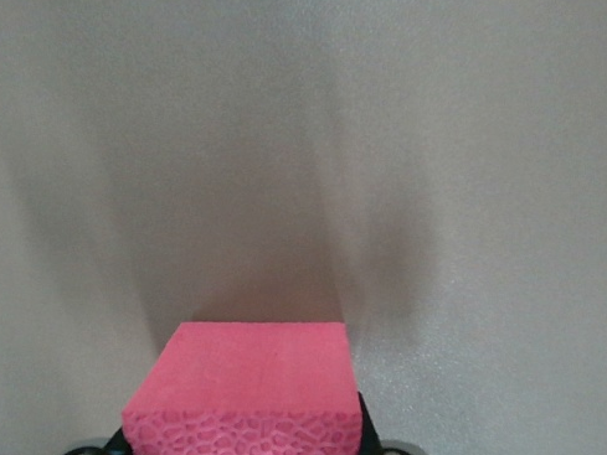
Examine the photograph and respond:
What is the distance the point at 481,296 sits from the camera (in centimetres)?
16.6

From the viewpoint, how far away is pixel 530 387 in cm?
17.0

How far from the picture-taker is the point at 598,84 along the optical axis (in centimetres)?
15.4

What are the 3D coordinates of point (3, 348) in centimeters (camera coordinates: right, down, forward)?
(-11.7, 4.7, 17.9)

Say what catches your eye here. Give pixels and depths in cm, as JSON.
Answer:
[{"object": "red block", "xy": [246, 454], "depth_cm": 11.5}]

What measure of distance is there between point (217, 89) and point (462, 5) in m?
0.081

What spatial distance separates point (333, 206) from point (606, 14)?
100 mm

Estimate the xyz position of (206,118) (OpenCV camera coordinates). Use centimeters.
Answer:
(-3.2, -3.6, 16.1)

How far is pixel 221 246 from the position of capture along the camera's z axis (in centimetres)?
16.8

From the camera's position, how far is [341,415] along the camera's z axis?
114 mm

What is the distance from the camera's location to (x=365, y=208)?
16.3cm

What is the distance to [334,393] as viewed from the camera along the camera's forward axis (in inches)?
4.86

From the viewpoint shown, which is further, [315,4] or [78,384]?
[78,384]

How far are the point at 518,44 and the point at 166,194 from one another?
0.123 m

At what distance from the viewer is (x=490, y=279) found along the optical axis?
16.5cm

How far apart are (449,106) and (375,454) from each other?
10.7 cm
